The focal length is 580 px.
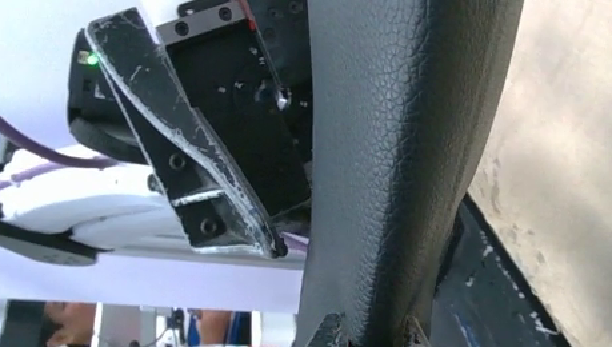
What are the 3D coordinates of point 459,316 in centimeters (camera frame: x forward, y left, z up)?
(39.6, -10.9, -10.2)

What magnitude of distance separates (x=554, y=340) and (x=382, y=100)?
0.821 feet

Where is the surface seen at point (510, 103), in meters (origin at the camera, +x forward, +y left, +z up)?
(0.373, -0.135, 0.046)

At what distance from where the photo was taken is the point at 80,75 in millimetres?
327

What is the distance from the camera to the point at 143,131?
0.804 feet

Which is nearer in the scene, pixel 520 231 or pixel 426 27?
pixel 426 27

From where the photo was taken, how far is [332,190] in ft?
0.439

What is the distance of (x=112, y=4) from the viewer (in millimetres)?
694

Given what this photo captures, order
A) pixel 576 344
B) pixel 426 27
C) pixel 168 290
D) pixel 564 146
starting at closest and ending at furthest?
pixel 426 27
pixel 576 344
pixel 564 146
pixel 168 290

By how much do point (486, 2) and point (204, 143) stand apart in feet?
0.471

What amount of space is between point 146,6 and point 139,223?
28.7cm

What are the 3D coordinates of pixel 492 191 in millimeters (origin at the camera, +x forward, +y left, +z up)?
(384, -128, -12)

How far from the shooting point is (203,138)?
21.4 cm

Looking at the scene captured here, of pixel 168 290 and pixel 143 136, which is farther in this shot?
pixel 168 290

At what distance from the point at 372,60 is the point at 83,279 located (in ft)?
3.471

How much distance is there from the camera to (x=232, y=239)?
0.235 m

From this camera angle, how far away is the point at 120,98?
244mm

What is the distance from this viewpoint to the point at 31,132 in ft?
2.510

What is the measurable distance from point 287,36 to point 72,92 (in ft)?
0.436

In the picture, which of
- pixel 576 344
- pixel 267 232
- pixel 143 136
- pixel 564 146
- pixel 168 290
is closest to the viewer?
pixel 267 232

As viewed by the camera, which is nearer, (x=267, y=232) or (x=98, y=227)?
(x=267, y=232)

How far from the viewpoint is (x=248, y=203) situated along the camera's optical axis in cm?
19.1

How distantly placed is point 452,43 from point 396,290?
45 mm
